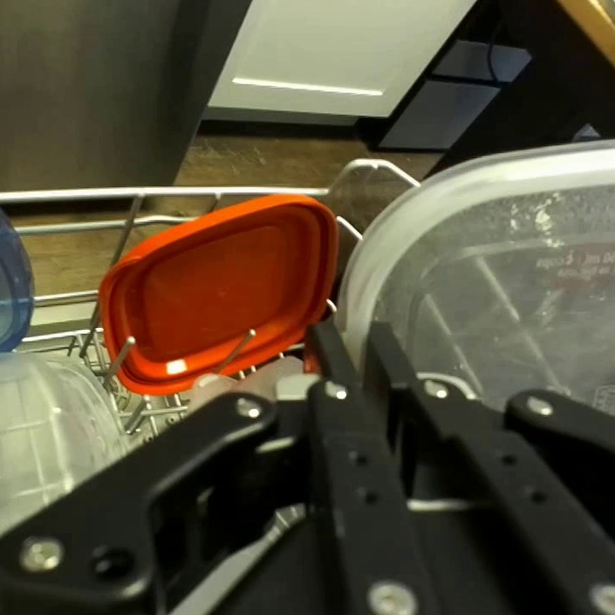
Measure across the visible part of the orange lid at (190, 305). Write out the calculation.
Actual size ≈ 16.5 cm
Endpoints: (104, 339), (336, 249)
Apparent size = sqrt((336 - 104)^2 + (339 - 249)^2) = 249 px
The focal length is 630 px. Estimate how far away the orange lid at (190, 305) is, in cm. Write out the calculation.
Distance from the camera = focal length * actual size / apparent size = 630 * 16.5 / 249 = 41.7 cm
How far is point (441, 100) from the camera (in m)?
1.522
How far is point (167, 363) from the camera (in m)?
0.437
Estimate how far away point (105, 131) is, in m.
0.968
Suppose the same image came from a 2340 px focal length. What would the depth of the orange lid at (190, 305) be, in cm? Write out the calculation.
Distance from the camera = focal length * actual size / apparent size = 2340 * 16.5 / 249 = 155.1 cm
